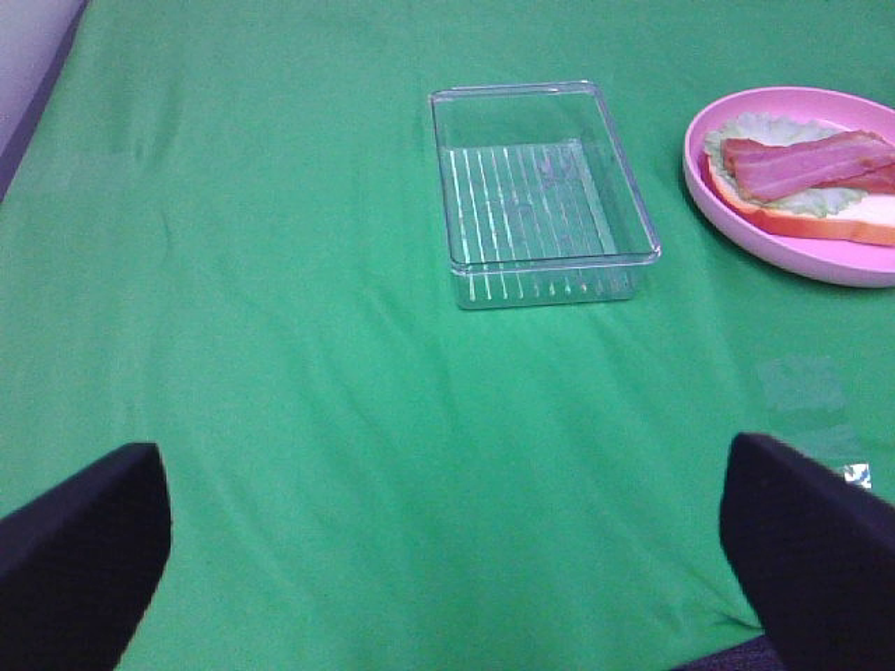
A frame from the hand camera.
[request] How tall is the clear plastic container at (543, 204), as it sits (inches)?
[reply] I'd say 1.8 in.
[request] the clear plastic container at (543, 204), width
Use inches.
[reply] My estimate is 5.5 in.
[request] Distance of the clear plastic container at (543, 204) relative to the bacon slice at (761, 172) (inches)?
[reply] Close to 6.2 in.
